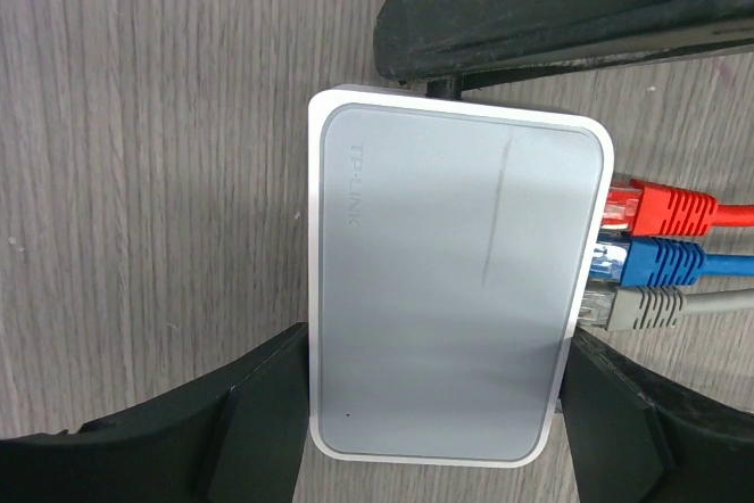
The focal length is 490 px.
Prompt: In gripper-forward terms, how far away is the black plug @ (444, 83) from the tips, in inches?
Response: That'd be 0.9 inches.

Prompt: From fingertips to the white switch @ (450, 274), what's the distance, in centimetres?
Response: About 3.2 centimetres straight-line.

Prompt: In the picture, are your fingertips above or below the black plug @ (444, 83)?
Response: The fingertips appear below the black plug @ (444, 83) in the picture.

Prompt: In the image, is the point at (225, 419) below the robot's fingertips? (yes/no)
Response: Yes.

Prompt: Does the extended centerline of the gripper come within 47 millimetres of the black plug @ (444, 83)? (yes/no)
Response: no

